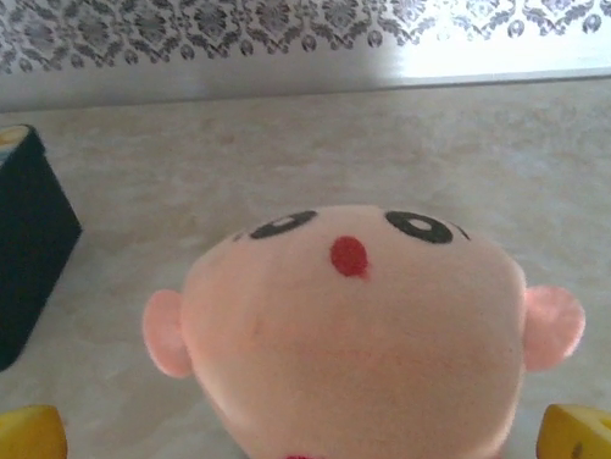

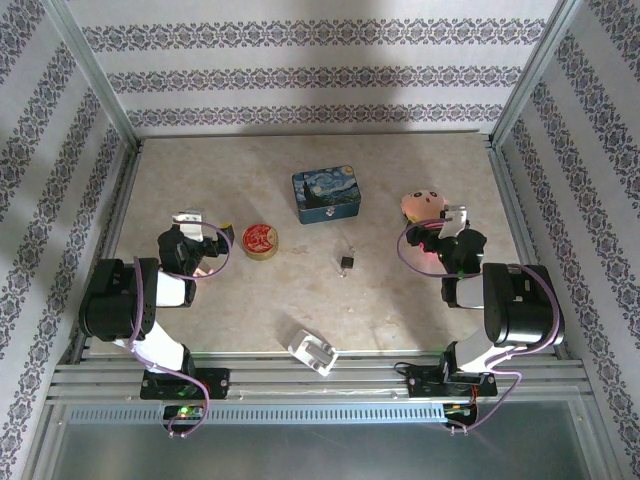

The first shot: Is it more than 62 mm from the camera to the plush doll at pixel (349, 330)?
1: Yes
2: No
1
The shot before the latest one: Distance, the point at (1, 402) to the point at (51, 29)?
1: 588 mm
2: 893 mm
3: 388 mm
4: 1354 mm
3
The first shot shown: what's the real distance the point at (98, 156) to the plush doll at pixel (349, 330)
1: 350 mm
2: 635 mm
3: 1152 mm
1
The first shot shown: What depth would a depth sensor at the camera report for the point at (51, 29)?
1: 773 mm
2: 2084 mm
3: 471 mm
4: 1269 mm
3
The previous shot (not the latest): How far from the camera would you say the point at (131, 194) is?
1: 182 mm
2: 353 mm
2
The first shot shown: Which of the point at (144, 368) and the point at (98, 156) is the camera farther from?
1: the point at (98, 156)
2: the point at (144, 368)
1
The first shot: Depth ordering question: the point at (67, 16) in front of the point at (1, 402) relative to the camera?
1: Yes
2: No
2
